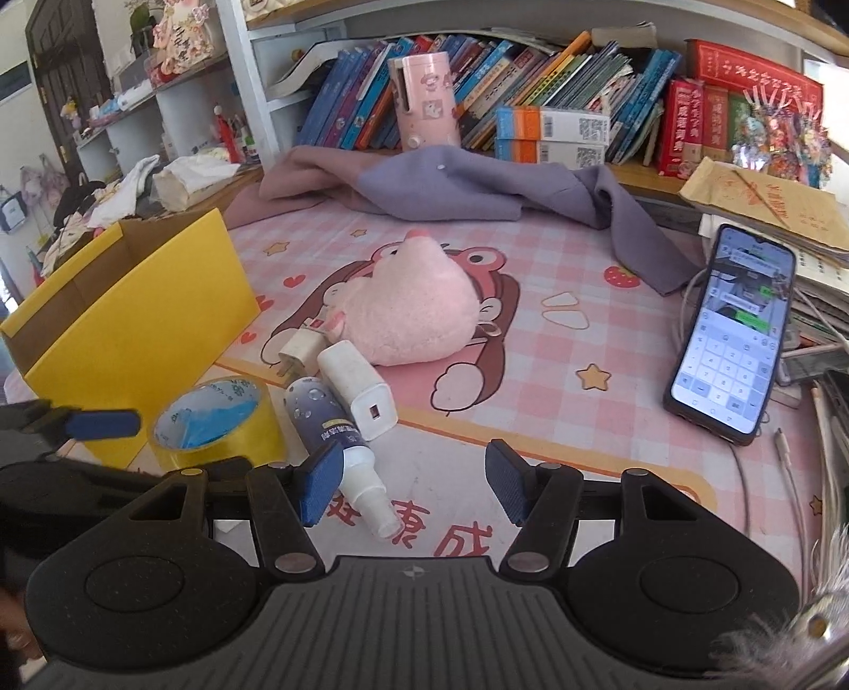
**Question:** Need the larger white charger at (x=355, y=381)'s length.
[A] 19 millimeters
[B] 66 millimeters
[C] 29 millimeters
[D] 43 millimeters
**Answer:** B

**Question:** Along the viewing direction, how far away is the phone at (x=723, y=377)?
[A] 112 millimeters
[B] 205 millimeters
[C] 375 millimeters
[D] 686 millimeters
**Answer:** B

**Question:** What gripper opening do I need for the larger white charger at (x=355, y=381)? A rough figure will do.
**Answer:** 28 millimeters.

